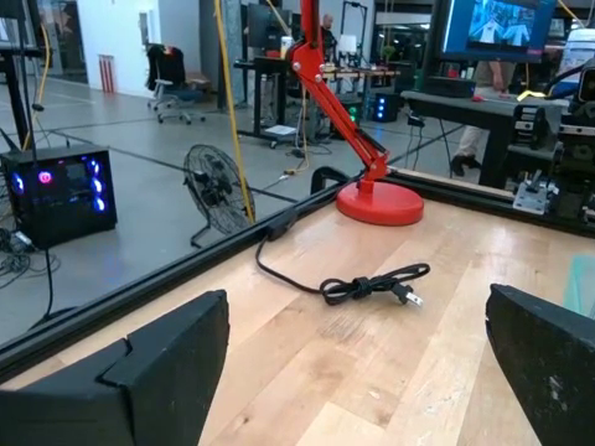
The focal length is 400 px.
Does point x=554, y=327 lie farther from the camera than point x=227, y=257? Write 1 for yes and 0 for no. 0
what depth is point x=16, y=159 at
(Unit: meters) 2.089 metres
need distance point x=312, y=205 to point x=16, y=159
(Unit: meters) 2.034 metres
